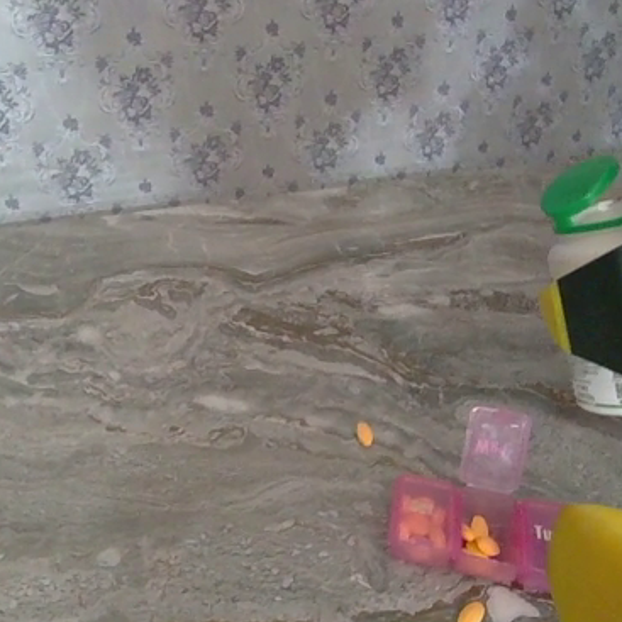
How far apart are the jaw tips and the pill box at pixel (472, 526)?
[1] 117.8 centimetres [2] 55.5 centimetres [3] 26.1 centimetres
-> 3
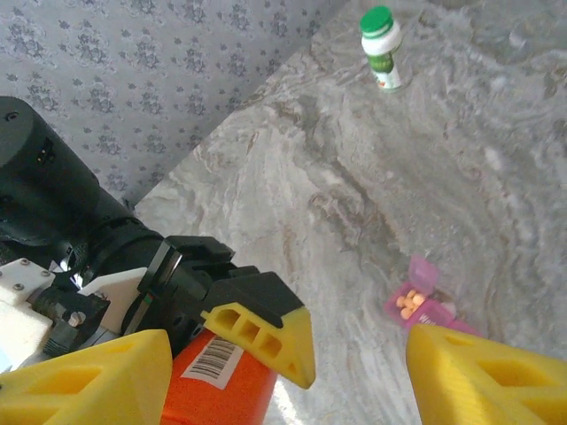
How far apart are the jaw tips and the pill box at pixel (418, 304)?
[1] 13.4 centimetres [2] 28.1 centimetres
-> 2
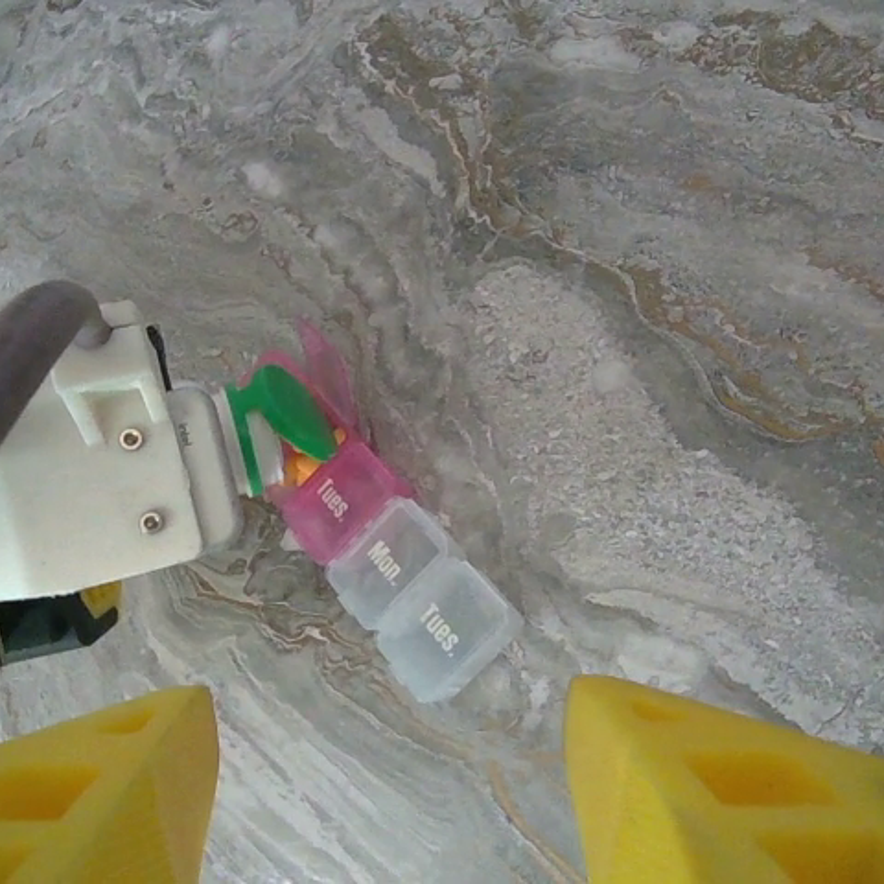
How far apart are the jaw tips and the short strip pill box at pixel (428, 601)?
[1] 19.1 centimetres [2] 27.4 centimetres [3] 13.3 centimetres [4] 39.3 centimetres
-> 3
